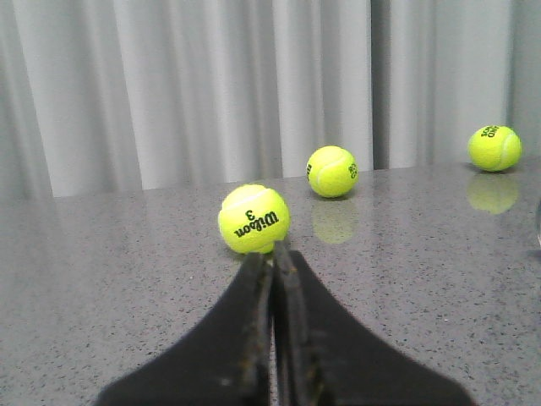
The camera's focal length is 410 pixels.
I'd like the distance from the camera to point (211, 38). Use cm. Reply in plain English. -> The distance between the lens and point (211, 38) is 61.8 centimeters.
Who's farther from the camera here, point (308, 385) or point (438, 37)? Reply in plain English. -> As for point (308, 385) and point (438, 37), the farther away is point (438, 37).
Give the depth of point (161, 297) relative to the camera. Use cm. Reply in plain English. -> The distance between the lens and point (161, 297) is 34.2 centimeters.
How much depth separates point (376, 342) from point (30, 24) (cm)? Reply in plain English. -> In this image, point (30, 24) is behind point (376, 342) by roughly 52.8 centimeters.
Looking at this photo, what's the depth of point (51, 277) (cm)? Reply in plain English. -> Point (51, 277) is at a depth of 39.7 centimeters.
